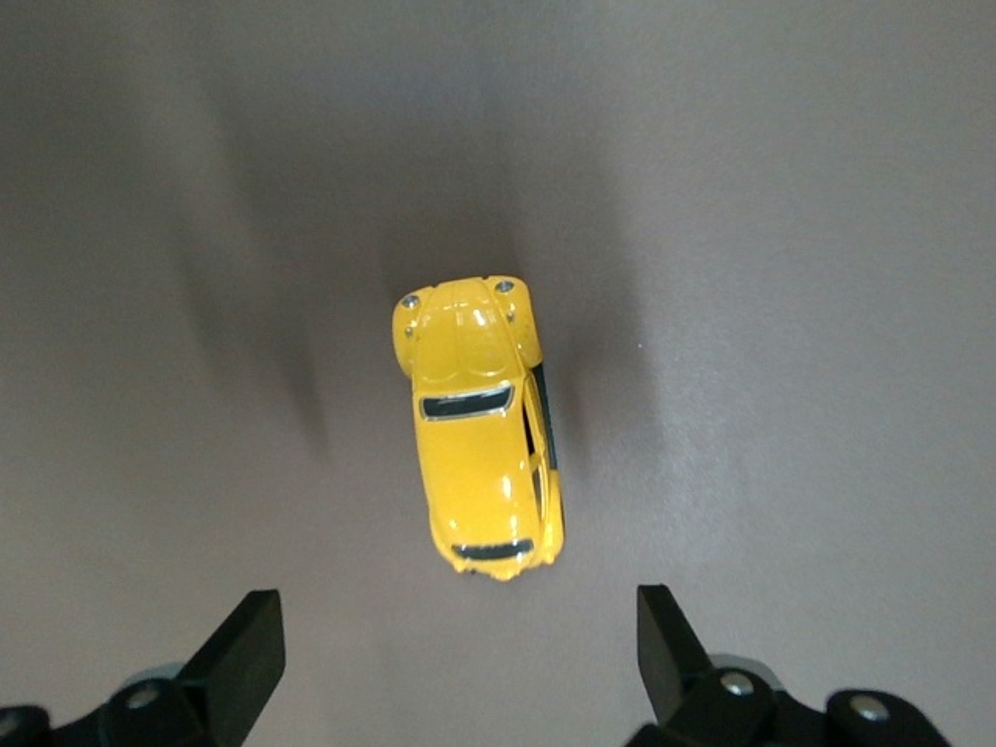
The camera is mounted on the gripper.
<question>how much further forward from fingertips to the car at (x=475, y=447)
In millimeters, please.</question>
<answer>20 mm</answer>
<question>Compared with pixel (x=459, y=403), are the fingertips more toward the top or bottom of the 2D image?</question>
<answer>bottom</answer>
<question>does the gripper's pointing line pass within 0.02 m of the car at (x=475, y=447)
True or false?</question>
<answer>false</answer>
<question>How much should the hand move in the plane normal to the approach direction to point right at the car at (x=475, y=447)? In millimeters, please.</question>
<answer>3 mm right, 36 mm up</answer>
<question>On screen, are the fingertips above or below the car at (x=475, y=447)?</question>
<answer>below</answer>
